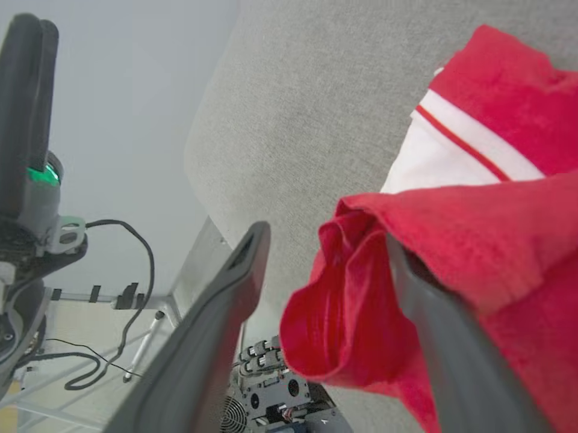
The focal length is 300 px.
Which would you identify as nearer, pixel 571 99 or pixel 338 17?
pixel 571 99

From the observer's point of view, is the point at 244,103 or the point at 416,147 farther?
the point at 244,103

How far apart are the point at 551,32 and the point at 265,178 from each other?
218mm

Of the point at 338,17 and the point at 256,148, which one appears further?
the point at 256,148

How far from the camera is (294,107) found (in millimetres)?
263

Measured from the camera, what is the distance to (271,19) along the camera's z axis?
1.127ft

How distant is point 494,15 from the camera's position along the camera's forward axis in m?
0.146

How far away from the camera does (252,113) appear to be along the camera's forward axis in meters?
0.318

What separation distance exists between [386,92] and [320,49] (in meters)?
0.100

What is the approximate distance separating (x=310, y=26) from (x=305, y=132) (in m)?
0.118

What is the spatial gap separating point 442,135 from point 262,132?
18.3 centimetres

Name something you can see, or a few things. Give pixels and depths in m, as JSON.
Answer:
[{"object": "garment", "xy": [572, 119], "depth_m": 0.109}]

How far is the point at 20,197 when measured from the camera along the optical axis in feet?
0.509

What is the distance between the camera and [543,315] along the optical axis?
10.6cm

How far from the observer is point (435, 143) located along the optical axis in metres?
0.156

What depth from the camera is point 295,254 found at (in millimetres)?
231

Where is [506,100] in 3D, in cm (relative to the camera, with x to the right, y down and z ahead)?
(10.6, -5.7, 13.0)

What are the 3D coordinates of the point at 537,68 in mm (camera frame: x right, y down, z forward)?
(118, -71, 122)
